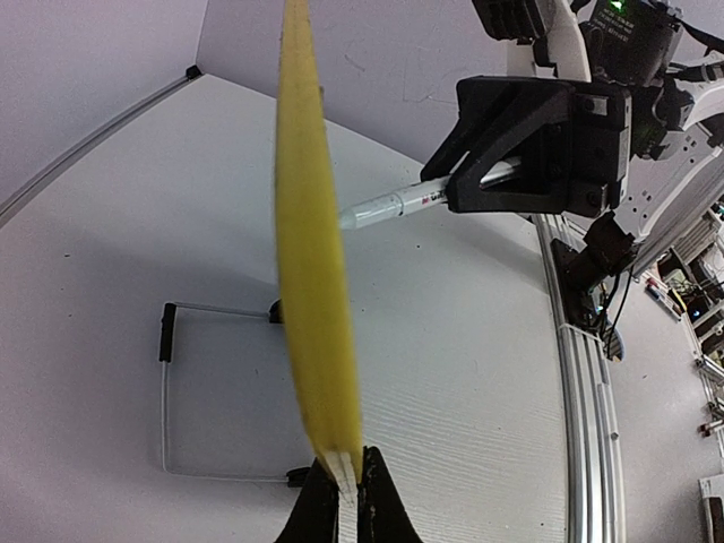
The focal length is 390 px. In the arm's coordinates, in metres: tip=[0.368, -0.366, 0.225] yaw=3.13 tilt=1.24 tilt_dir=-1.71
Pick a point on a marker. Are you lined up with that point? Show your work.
Marker: at (425, 195)
Where the gripper would land if lowered vertically: (257, 522)
Gap right in the image ≈ 0.018 m
Gap up in the image ≈ 0.088 m
Image right, in the arm's axes = (cos(yaw), sin(yaw)) = (cos(3.13), sin(3.13)) = (-1.000, 0.012)
Image up, in the arm's axes = (-sin(yaw), cos(yaw)) = (-0.012, -1.000)
Move = gap right × image right + gap up × image up = 0.018 × (-1.000, 0.012) + 0.088 × (-0.012, -1.000) = (-0.019, -0.088) m
New position = tip + move = (0.368, -0.366) + (-0.019, -0.088) = (0.349, -0.454) m
Length of the move = √((-0.019)² + (-0.088)²) = 0.090 m
Lined up (within 0.02 m)? 0.090 ≥ 0.02, so no
